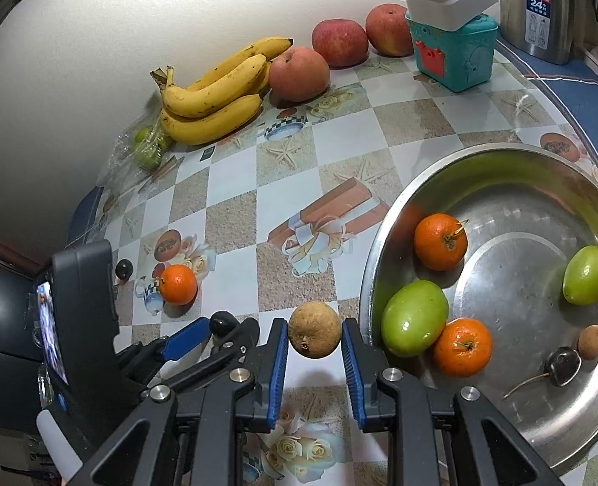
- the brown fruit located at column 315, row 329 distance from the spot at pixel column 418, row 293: 6.2 centimetres
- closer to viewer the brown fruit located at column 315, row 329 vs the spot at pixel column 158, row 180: The brown fruit located at column 315, row 329
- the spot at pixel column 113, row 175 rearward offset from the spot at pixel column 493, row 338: 23.9 centimetres
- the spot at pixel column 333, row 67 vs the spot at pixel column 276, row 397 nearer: The spot at pixel column 276, row 397
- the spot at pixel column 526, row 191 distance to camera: 14.2 centimetres
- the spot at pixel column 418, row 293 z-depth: 12.9 centimetres
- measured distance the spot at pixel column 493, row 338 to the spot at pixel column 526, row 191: 11.5 centimetres
